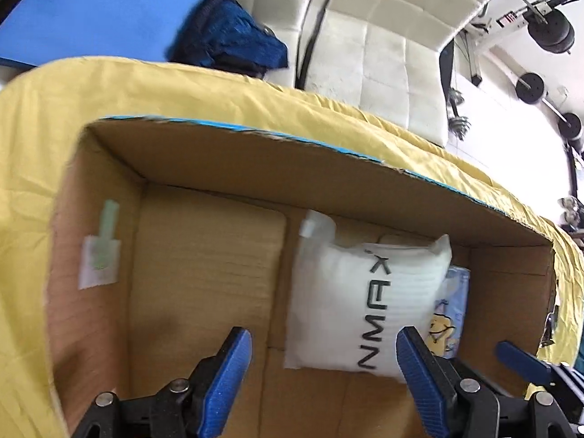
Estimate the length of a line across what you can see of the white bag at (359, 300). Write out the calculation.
Real size ≈ 10.2 cm
Edge pixels: (291, 288), (433, 313)
Apparent size = √((433 - 291)² + (313 - 288)²) = 144 px
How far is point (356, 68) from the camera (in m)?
0.554
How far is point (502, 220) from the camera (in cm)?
15.1
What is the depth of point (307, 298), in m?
0.188
